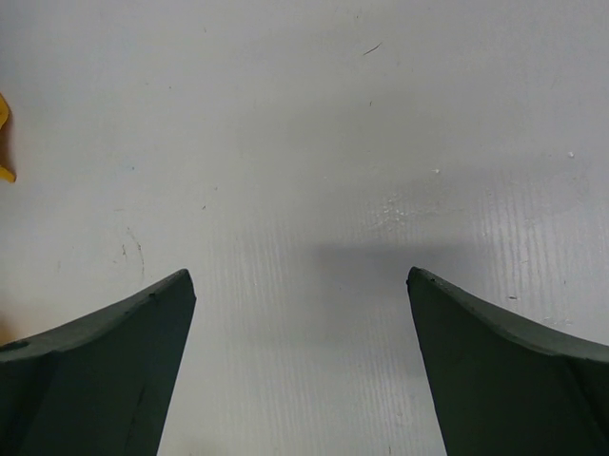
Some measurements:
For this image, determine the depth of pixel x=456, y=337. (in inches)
4 in

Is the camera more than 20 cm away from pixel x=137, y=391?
No

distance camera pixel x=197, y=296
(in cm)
28 cm

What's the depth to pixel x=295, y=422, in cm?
26 cm

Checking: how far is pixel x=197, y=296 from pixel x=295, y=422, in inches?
5 in

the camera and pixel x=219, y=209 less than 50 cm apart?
Yes

